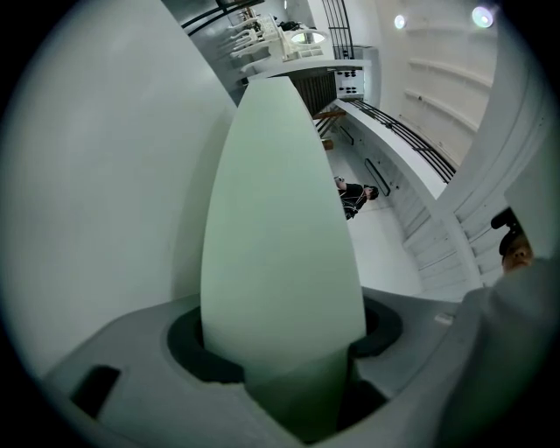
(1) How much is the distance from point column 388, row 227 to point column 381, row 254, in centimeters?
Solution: 65.3
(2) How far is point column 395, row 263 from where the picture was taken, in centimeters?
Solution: 203.7
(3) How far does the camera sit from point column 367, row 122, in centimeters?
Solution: 251.8
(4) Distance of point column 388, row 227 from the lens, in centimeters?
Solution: 242.1
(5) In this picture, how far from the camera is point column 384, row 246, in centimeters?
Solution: 227.2
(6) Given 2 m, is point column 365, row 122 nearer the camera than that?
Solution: no
